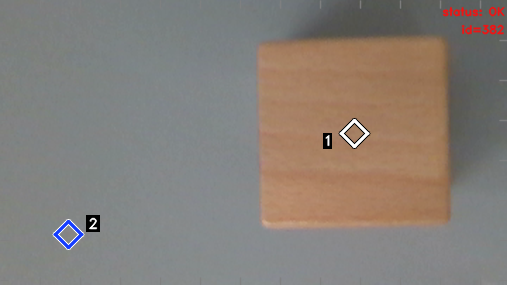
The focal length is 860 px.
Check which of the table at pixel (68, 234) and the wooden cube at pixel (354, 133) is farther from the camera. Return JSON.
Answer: {"value": "table"}
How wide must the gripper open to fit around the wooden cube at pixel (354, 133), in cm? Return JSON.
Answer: {"value_cm": 4.4}
